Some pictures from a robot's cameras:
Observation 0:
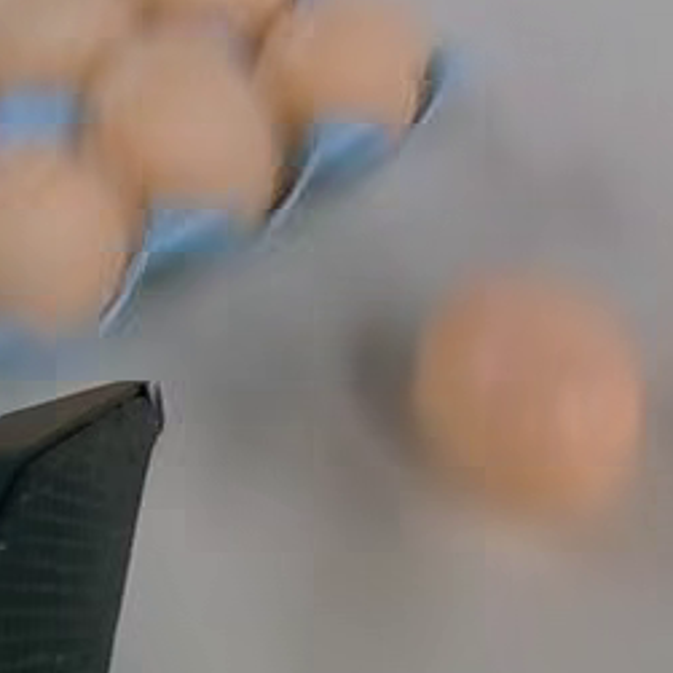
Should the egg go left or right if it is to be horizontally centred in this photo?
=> left
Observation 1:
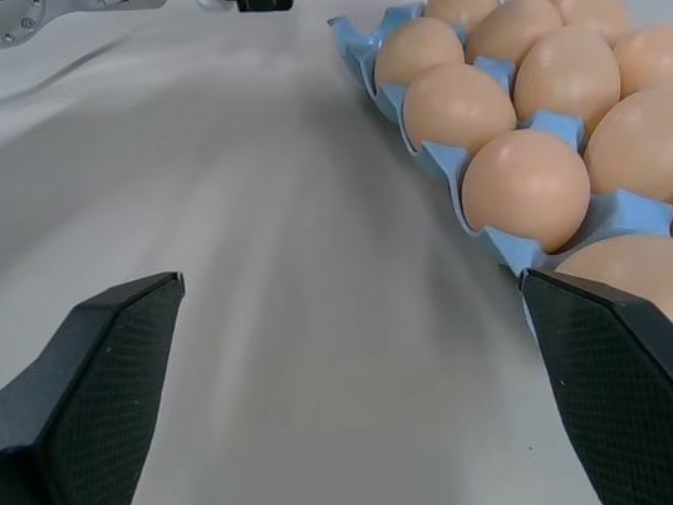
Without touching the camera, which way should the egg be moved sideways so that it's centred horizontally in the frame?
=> left
